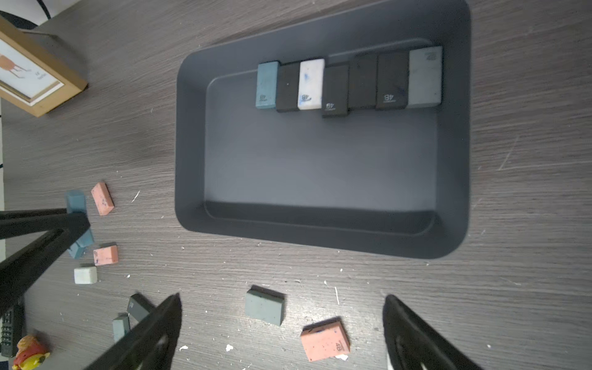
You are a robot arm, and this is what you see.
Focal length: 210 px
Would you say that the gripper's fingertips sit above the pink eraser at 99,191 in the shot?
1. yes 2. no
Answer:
2
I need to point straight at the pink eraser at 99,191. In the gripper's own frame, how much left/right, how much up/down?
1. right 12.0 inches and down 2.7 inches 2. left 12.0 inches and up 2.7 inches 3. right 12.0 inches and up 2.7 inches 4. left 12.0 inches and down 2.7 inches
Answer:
4
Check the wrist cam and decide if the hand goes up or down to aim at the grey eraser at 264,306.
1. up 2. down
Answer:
2
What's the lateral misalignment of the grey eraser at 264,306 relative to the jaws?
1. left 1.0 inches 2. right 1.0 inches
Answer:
1
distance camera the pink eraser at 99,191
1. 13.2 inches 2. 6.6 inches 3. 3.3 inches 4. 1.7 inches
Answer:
1
